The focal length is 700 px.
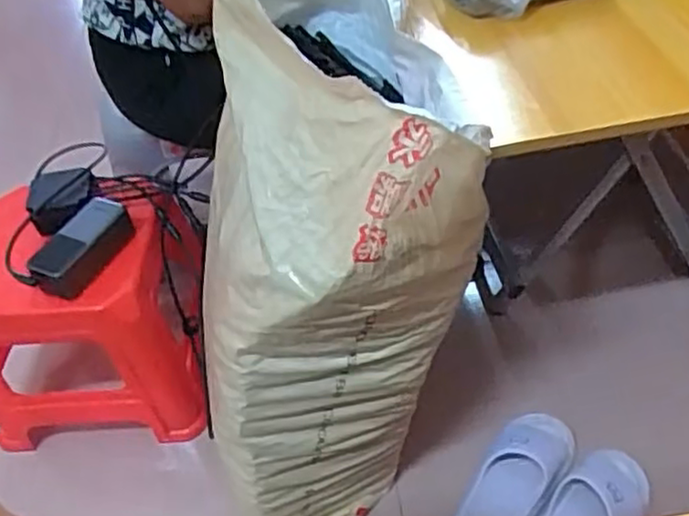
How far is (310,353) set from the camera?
2.228ft

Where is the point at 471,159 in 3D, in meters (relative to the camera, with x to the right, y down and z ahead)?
(0.104, -0.081, 0.562)

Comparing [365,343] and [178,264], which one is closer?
[365,343]

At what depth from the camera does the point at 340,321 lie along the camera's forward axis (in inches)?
24.87

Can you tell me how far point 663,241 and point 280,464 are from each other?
78.3 cm

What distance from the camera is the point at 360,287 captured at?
1.893ft

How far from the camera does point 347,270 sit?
22.05 inches

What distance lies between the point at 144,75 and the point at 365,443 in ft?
1.702

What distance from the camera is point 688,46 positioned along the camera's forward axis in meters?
0.829

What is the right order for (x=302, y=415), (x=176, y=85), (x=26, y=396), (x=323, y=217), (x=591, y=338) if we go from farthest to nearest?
(x=591, y=338)
(x=26, y=396)
(x=176, y=85)
(x=302, y=415)
(x=323, y=217)

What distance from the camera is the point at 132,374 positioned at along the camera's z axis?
913 mm

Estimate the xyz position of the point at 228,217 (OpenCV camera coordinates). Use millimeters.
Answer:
(-118, -42, 724)

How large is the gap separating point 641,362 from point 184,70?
81.9 cm

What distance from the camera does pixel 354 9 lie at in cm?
82.2

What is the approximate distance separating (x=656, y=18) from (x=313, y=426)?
2.124ft

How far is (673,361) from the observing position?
1.101 metres

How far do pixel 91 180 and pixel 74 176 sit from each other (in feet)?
0.069

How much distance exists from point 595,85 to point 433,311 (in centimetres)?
33.6

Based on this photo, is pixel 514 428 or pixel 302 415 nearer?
pixel 302 415

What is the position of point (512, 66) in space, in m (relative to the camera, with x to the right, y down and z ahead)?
(0.197, -0.226, 0.803)

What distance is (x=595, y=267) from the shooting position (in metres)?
1.231

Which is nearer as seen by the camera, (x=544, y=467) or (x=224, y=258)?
(x=224, y=258)

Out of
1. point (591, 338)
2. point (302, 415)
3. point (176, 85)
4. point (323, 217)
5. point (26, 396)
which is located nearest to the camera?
point (323, 217)
